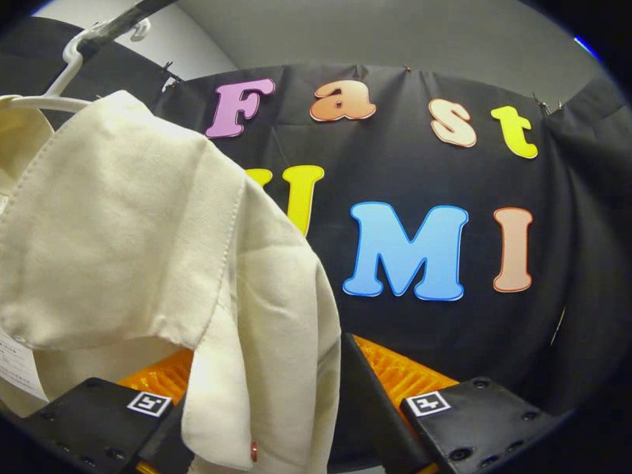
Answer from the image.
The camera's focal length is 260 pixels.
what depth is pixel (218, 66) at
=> 166.4 cm
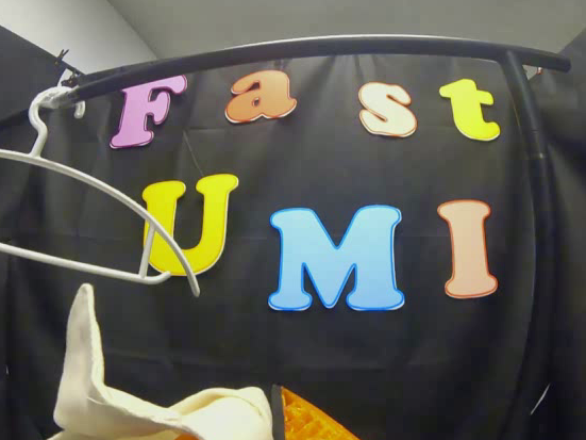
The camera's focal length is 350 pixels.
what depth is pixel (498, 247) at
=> 82.5 cm
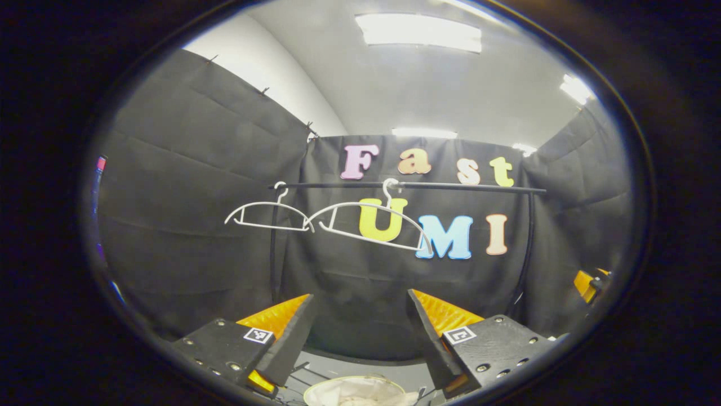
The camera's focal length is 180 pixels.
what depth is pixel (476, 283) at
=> 90.2 cm
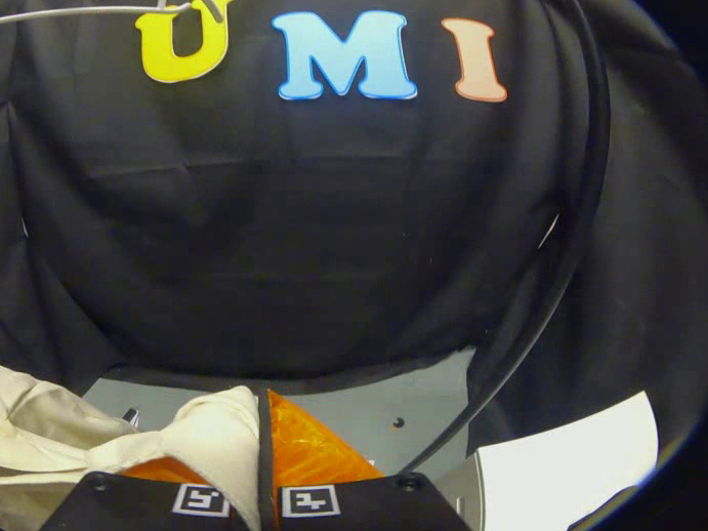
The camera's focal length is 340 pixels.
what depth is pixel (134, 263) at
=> 86.2 cm
